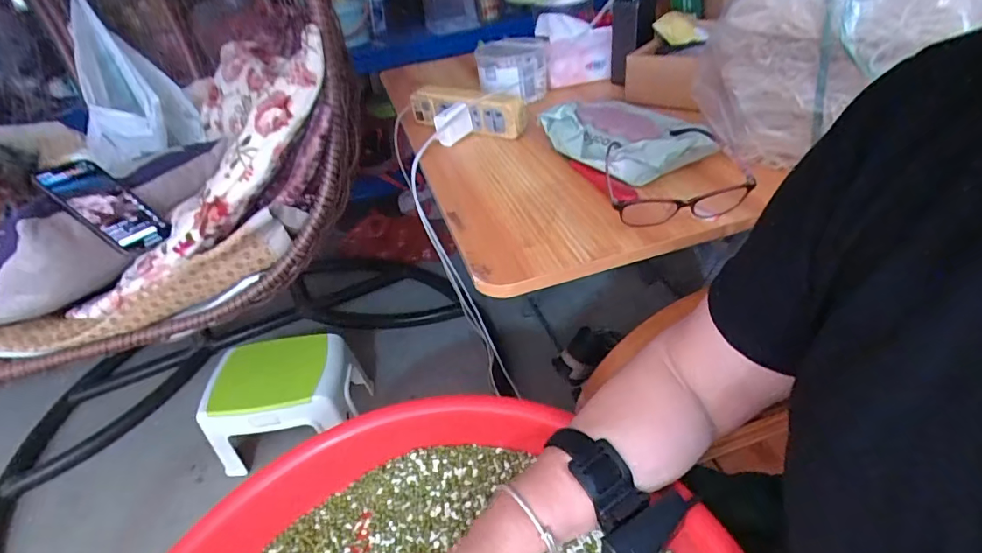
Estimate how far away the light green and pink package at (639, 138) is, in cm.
60.6
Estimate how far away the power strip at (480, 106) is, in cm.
73.9
